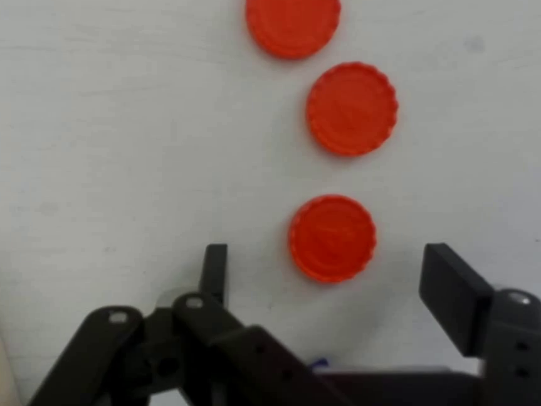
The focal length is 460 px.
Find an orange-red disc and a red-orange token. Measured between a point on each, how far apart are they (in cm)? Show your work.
Orange-red disc: at (351, 104), depth ≈ 16.0 cm
Red-orange token: at (332, 228), depth ≈ 16.4 cm
Gap in the image plane ≈ 4.3 cm
Depth gap = 16.4 - 16.0 = 0.4 cm
Straight-line distance = √(gap in the image plane² + depth gap²) = √(4.3² + 0.4²) = 4.3 cm
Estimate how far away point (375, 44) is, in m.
0.161
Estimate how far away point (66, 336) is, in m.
0.163
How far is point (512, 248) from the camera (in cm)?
17.7
